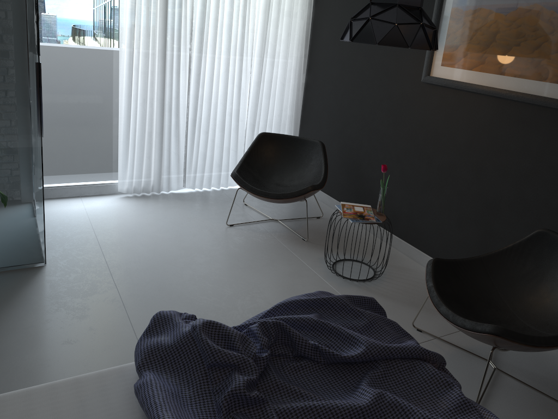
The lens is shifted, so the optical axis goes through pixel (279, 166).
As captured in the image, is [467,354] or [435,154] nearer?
[467,354]

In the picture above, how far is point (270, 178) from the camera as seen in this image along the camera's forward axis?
4.22 meters

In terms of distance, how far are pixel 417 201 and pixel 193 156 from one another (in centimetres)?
212

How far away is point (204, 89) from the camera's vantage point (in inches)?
177

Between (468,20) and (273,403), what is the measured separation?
8.88 ft

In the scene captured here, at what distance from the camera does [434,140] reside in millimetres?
3474

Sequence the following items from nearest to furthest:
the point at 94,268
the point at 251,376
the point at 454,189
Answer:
the point at 251,376
the point at 94,268
the point at 454,189

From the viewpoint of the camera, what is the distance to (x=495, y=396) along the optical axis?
7.67ft

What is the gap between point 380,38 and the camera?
2742 mm

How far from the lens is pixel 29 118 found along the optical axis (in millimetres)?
2794

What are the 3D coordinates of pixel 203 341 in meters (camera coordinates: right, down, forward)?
(-0.23, 0.54, 1.50)

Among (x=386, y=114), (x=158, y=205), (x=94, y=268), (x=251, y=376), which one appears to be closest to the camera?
(x=251, y=376)

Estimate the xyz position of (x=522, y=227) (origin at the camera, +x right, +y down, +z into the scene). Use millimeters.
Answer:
(1472, 366, 2905)

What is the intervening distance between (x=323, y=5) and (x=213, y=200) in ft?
6.99

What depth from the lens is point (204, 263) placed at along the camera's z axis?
3.32 metres

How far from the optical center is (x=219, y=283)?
3.08 meters

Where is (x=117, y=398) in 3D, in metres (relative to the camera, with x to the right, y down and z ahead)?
(-0.51, 0.73, 1.52)

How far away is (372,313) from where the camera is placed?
5.92 ft

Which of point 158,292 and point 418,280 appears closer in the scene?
point 158,292

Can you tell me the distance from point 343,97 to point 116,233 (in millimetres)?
2268

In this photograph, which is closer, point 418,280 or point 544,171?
point 544,171

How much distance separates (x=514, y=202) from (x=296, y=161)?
1895mm

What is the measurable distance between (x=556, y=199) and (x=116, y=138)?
3.45 metres
